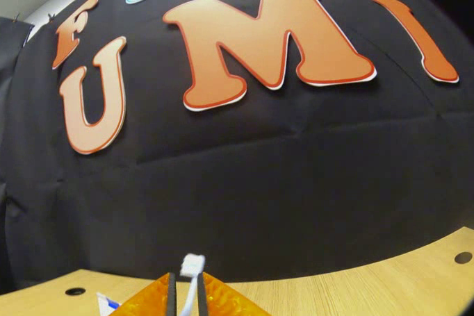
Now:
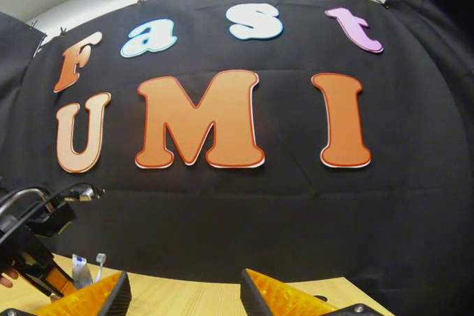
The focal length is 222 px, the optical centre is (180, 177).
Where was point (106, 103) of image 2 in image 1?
[121, 48]
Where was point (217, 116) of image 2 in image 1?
[291, 24]
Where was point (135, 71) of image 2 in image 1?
[151, 9]
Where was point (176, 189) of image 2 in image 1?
[262, 132]
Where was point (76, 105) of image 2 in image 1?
[82, 69]
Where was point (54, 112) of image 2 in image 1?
[56, 90]
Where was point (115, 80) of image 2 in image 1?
[128, 25]
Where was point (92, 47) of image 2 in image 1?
[88, 12]
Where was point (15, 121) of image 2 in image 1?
[12, 113]
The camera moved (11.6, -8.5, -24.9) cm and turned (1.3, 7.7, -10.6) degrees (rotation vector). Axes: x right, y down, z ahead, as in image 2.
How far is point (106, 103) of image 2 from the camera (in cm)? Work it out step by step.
In image 1: (121, 48)
Lens distortion: too large to triangulate
Estimated depth ≈ 68.9 cm
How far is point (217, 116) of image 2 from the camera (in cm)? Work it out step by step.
In image 1: (291, 24)
Lens distortion: too large to triangulate
Estimated depth ≈ 55.6 cm
